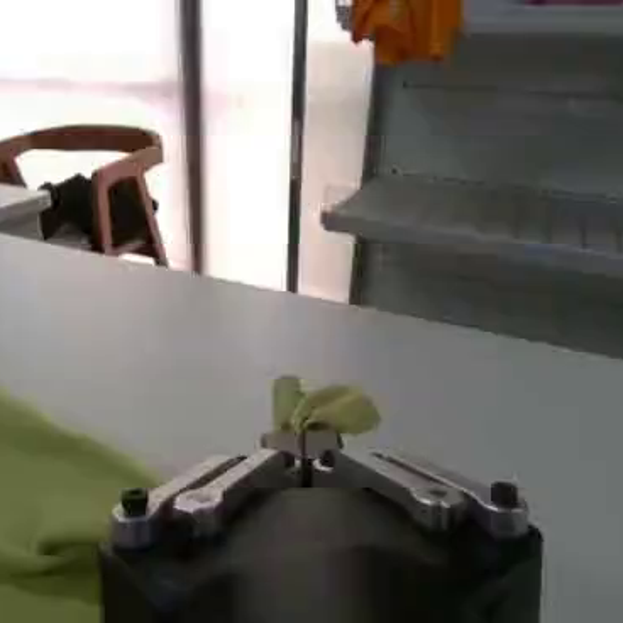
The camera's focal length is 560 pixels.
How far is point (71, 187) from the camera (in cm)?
162.9
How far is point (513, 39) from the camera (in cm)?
117.0
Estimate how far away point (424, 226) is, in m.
1.038
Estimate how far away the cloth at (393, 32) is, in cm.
93.3
